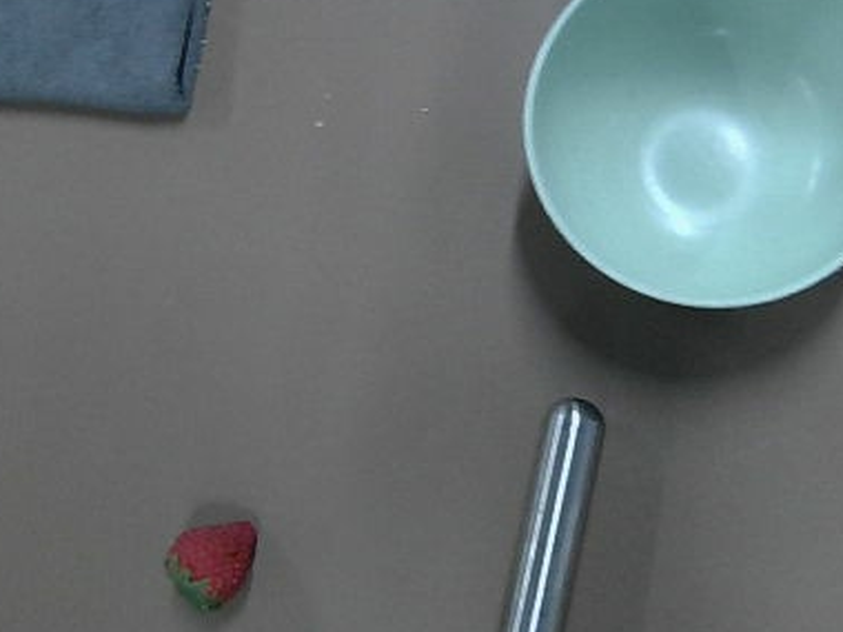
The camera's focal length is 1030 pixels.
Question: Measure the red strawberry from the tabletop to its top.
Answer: 1.2 in

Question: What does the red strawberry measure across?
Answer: 1.2 in

